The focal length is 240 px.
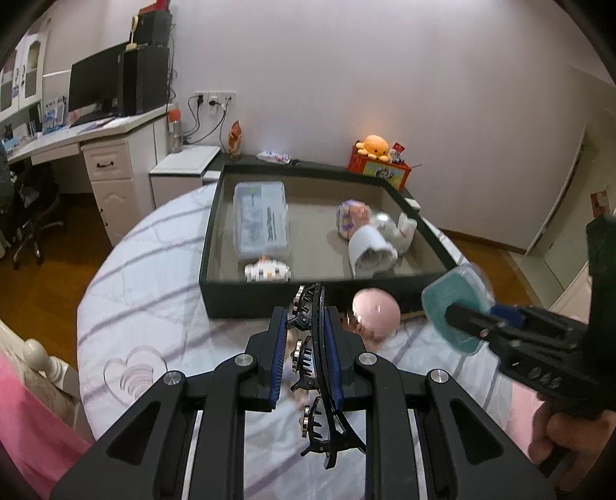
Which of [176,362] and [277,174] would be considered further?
[277,174]

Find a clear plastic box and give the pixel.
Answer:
[262, 219]

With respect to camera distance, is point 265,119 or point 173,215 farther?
point 265,119

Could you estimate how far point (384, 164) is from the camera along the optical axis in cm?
119.3

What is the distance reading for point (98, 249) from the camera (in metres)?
1.049

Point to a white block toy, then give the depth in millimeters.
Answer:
[266,271], 223 millimeters

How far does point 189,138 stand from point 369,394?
1.536 m

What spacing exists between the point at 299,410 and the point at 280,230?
0.176 metres

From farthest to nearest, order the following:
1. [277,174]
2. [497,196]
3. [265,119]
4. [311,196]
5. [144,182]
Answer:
1. [497,196]
2. [265,119]
3. [144,182]
4. [311,196]
5. [277,174]

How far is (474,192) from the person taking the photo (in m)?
1.547

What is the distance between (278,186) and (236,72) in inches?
47.60

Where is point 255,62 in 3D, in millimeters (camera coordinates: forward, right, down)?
(956, -251, -1033)

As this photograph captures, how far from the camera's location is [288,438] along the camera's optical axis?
0.136 metres

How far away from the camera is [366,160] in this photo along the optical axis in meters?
1.179

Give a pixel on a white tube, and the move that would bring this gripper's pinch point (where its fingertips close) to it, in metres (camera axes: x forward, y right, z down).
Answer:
(372, 246), offset (0.114, 0.074, -0.042)

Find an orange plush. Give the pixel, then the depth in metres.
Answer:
(374, 145), 1.144 metres

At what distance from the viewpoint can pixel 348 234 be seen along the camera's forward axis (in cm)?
31.2

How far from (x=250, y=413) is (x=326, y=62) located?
143.8cm

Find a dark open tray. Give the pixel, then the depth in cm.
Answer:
[270, 298], 19.1 cm

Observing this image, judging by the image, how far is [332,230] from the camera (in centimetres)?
33.9

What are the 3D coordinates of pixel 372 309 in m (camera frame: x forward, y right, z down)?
(0.186, 0.058, 0.046)

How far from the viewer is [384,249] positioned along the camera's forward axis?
24.1cm

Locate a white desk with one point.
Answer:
(104,154)
